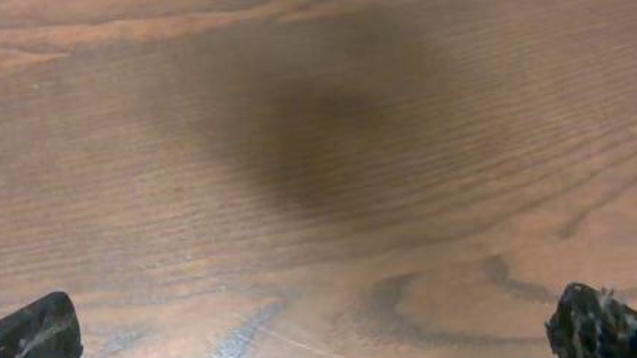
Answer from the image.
Q1. What's the length of the vector from point (x=389, y=155) to point (x=16, y=107)? Measure in centimeters.
A1. about 24.0 cm

Q2. Guess how far point (x=490, y=319) is from the lens. Measure in centimeters.
A2. about 28.6 cm

Q3. Could you estimate how far point (x=389, y=155) is from the camera? Measure in centimeters.
A3. about 30.5 cm

Q4. Can you tell how far point (x=16, y=107) is from the camera? Measure in centimeters.
A4. about 29.4 cm

Q5. What's the z-distance of point (x=276, y=290) from the camera? Measure in centimeters.
A5. about 28.0 cm

Q6. For this image, is point (x=512, y=295) less than 13 cm away from the camera? Answer yes or no.
A6. no

Q7. How far from the camera would you say point (x=406, y=135) is? Measure in centimeters.
A7. about 30.9 cm

